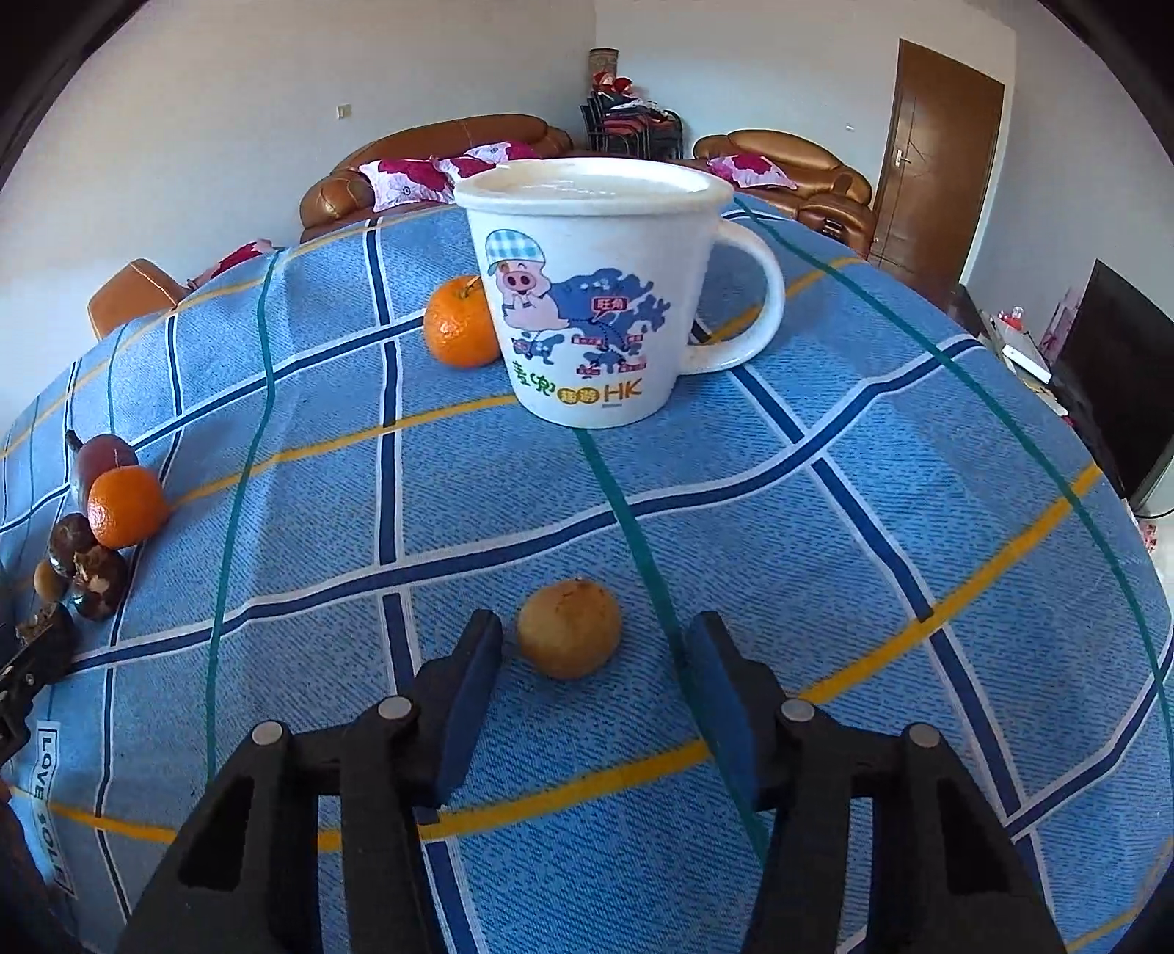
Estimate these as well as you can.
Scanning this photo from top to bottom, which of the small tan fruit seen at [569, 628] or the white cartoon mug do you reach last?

the small tan fruit

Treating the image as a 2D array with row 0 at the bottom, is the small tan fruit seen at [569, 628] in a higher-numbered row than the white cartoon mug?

no

